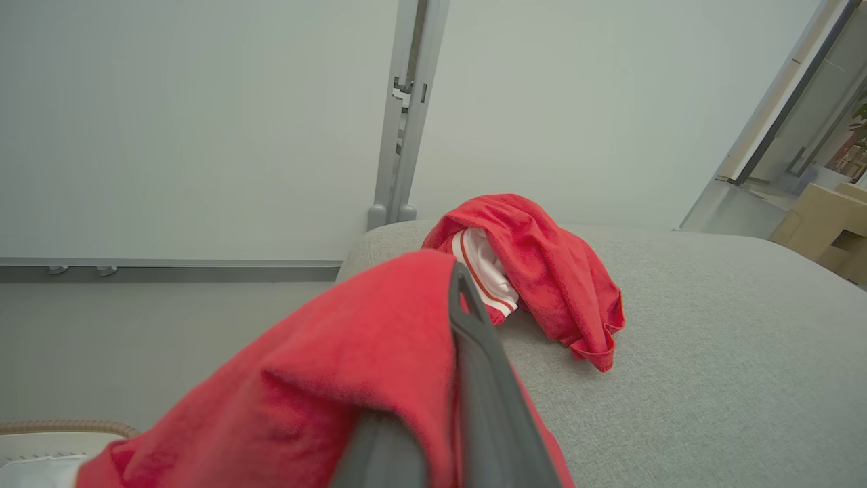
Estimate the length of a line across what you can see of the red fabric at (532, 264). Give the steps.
True span ≈ 21.0 cm
Opposite edges: (455, 209), (621, 327)
Span in the image = sqrt((621 - 455)^2 + (327 - 209)^2) = 204 px
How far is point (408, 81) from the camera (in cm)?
65.2
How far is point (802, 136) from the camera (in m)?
3.050
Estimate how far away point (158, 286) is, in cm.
75.4
